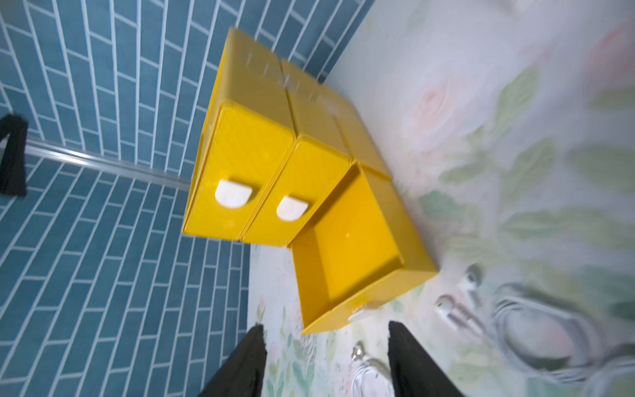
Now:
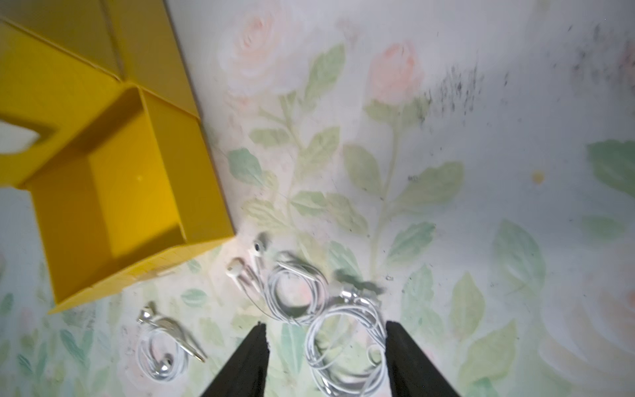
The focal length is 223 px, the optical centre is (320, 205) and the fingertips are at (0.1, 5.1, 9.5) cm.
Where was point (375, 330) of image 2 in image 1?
out of view
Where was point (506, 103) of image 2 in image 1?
out of view
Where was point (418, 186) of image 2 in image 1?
out of view
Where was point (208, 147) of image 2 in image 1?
[400, 199]
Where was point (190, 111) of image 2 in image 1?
[386, 174]
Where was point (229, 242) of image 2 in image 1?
[431, 280]
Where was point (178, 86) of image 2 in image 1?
[376, 160]
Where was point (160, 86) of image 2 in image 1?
[368, 160]
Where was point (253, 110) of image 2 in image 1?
[439, 157]
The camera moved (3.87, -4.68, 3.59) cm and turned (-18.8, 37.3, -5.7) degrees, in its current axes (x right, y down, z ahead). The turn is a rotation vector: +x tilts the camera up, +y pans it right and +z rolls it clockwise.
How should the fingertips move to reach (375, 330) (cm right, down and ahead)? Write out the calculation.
Same point in image 1: out of view, so can't triangulate
Estimated depth ≈ 18.5 cm
Right of the camera ≈ 4.6 cm
Down from the camera ≈ 9.6 cm
From the fingertips = (right, down, depth) - fingertips = (4.6, 9.6, 18.5) - (0.1, 5.1, 9.5) = (4.5, 4.5, 9.0) cm
Between the fingers? no
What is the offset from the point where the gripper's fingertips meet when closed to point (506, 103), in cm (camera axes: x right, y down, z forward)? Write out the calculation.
Same point in image 1: out of view, so can't triangulate
Estimated depth ≈ 16.4 cm
Right of the camera ≈ 13.7 cm
Down from the camera ≈ -7.1 cm
From the fingertips = (right, down, depth) - fingertips = (13.7, -7.1, 16.4) - (0.1, 5.1, 9.5) = (13.6, -12.2, 6.9) cm
Between the fingers? no
